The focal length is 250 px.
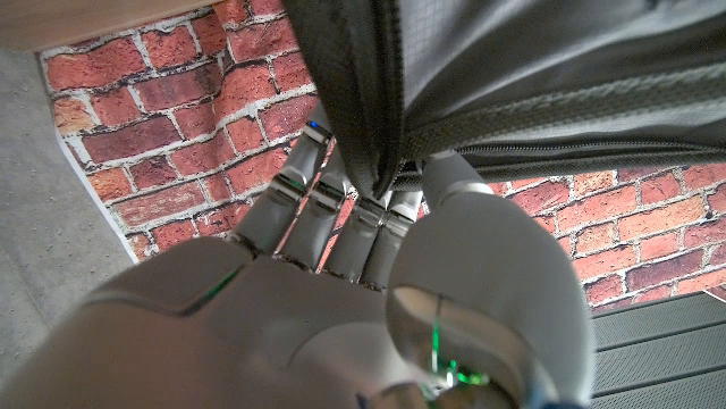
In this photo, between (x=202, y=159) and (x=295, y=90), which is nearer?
(x=295, y=90)

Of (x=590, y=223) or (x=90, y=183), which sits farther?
(x=590, y=223)

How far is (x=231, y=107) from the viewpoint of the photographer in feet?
1.612

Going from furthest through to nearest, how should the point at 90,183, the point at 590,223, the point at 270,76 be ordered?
the point at 590,223 → the point at 90,183 → the point at 270,76

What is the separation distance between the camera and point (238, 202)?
0.581 meters

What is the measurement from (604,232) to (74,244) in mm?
1159

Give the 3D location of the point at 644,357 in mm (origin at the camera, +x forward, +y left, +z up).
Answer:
(1263, -1387, -664)

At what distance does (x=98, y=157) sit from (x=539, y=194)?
985 millimetres

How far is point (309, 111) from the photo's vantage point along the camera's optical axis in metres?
0.496

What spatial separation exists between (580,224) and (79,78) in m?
1.131

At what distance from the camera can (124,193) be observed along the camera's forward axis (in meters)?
0.566

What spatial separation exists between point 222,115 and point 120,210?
32.5 cm

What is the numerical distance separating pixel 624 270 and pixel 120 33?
1.223 m

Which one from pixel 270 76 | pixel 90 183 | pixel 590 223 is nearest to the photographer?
pixel 270 76

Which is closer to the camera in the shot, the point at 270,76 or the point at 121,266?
the point at 270,76

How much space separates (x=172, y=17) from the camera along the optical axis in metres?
0.494

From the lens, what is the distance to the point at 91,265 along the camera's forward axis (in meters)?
0.513

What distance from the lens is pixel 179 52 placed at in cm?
51.5

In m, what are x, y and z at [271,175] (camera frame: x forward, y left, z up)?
(0.521, 0.199, 0.072)

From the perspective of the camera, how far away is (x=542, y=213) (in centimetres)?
60.9

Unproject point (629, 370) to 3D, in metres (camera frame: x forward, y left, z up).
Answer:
(1.228, -1.272, -0.707)

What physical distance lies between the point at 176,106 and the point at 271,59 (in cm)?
24.8

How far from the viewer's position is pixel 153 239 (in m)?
0.605
